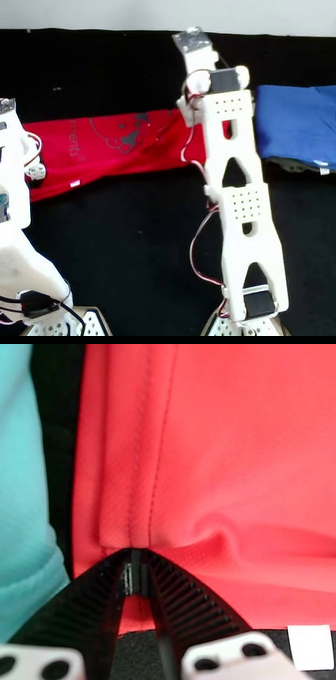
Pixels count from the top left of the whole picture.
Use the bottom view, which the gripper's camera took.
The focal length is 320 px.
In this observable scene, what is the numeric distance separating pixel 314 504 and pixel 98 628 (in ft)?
0.370

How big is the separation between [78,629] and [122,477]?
0.193 feet

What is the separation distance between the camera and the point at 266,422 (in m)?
0.131

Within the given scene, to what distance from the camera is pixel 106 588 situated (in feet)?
0.343

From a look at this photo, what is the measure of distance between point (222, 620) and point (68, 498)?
77mm

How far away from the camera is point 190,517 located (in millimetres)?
130

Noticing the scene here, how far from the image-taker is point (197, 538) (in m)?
0.136

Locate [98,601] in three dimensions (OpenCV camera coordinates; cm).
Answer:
(-2.1, 2.8, 9.7)

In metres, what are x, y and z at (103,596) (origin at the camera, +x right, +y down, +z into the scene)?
(-0.020, 0.027, 0.100)

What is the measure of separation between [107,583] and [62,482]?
47mm

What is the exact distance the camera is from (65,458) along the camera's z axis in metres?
0.126

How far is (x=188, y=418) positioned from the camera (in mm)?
123

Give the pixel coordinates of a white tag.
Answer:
(309, 646)

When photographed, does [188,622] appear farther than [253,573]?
No

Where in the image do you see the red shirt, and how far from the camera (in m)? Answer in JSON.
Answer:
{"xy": [244, 471], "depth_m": 0.133}

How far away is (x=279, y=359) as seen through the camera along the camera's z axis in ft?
0.418

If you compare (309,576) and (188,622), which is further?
(309,576)

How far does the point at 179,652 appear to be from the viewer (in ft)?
0.261
